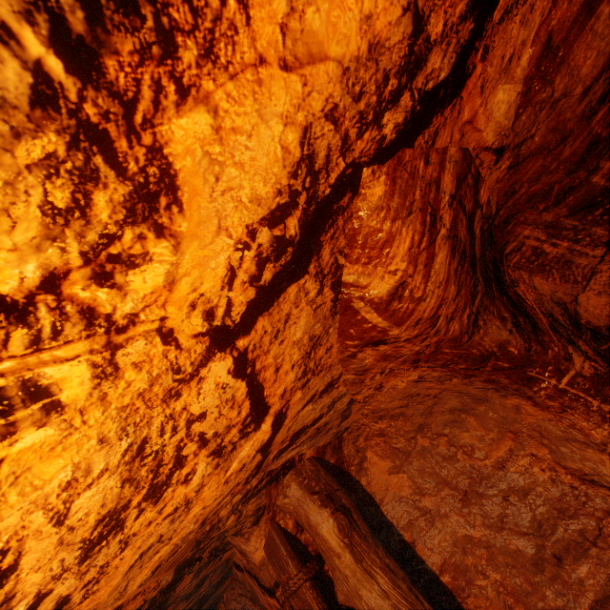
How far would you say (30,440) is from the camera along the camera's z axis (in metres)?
0.71

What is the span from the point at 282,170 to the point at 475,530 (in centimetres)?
250

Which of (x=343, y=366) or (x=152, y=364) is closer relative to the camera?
(x=152, y=364)

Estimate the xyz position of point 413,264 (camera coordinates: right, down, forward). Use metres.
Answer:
(0.43, -0.16, 1.21)

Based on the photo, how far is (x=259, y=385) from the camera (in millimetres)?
1245

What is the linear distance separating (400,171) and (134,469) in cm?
131

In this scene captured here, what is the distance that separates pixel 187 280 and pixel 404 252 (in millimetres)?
793

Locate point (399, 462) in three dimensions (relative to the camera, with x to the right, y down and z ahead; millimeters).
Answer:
(715, 1189, 2299)

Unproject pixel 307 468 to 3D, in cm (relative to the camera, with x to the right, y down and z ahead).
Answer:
(2, 113, 210)

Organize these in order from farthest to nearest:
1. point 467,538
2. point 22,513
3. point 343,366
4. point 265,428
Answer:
point 467,538, point 343,366, point 265,428, point 22,513

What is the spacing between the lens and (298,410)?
165cm

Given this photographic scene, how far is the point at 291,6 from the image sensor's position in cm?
60

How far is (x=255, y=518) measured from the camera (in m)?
2.04

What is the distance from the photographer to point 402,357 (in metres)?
1.67

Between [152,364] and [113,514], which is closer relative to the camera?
[152,364]

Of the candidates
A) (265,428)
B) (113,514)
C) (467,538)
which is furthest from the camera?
(467,538)

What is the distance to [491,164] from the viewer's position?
4.38 feet

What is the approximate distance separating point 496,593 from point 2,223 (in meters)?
2.86

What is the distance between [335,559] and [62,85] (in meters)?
2.33

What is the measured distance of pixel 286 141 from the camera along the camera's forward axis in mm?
765

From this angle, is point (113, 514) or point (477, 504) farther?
point (477, 504)

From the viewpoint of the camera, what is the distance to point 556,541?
181 centimetres

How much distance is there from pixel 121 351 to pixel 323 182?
0.73m
